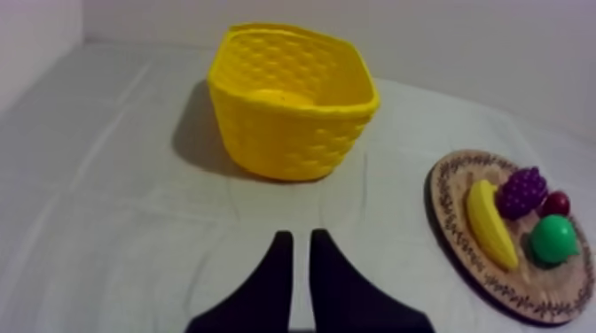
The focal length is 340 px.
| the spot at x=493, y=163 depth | 0.526 metres |
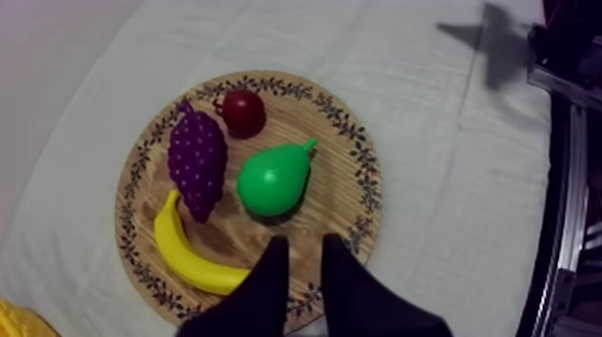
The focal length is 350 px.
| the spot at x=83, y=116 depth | 0.480 metres |
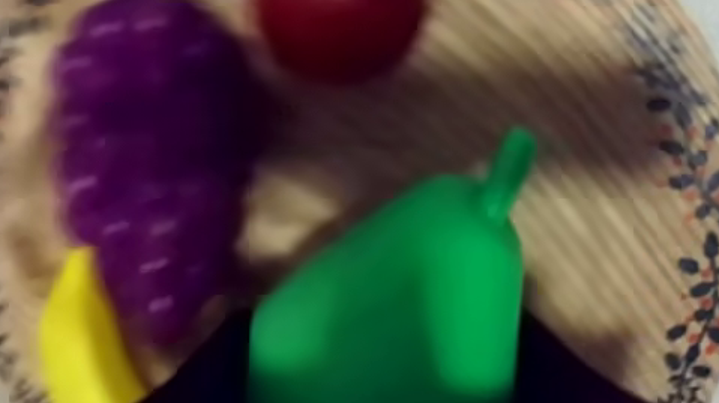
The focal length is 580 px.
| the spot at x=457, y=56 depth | 0.177 metres |
